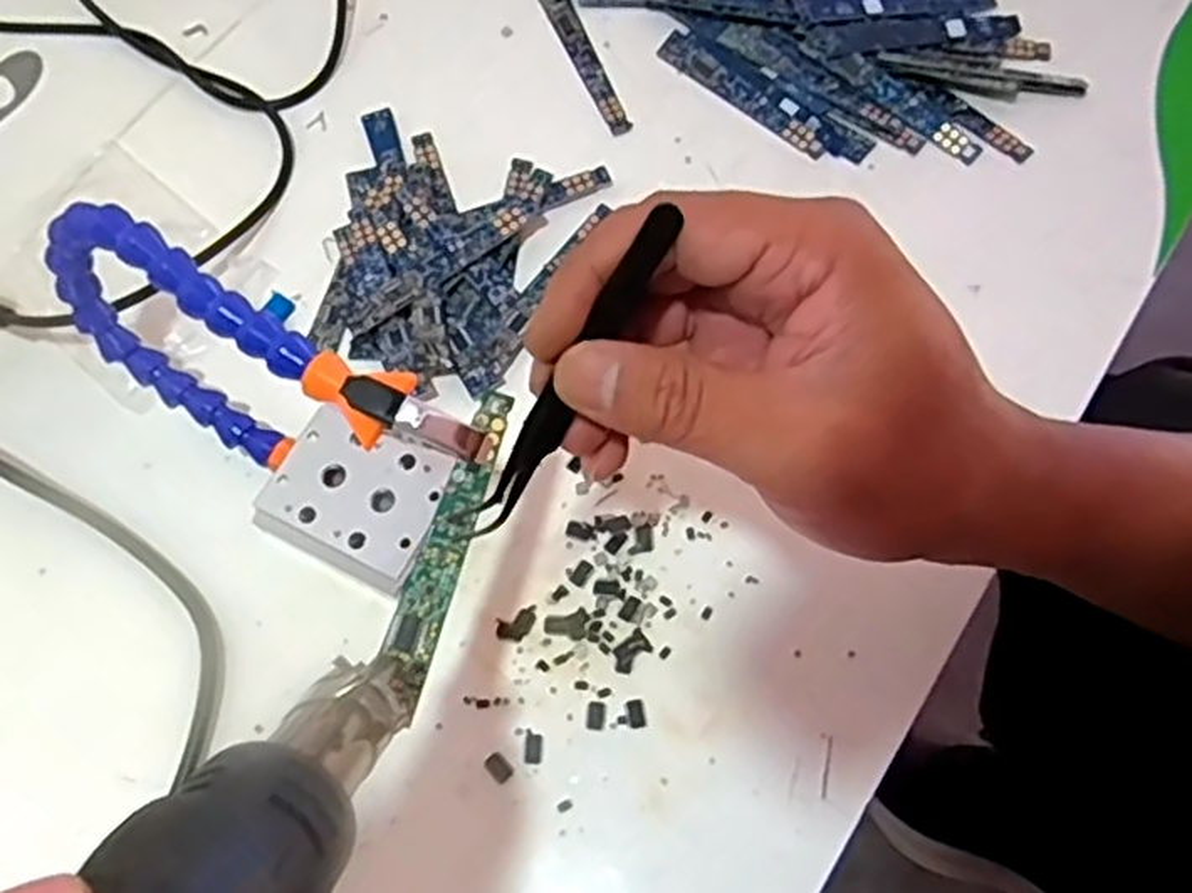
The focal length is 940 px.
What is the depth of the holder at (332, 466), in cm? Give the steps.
Endpoints: (55, 218), (480, 458)
Real size ≈ 17.6 cm
Size in the image = √((480 − 55)² + (458 − 218)²) = 488 px
Depth = focal length × real size / size in the image = 940 × 17.6 / 488 = 33.9 cm
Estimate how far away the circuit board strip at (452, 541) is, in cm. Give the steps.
Endpoints: (512, 396), (404, 724)
Real size ≈ 10.1 cm
Size in the image = √((512 − 404)² + (724 − 396)²) = 345 px
Depth = focal length × real size / size in the image = 940 × 10.1 / 345 = 27.5 cm
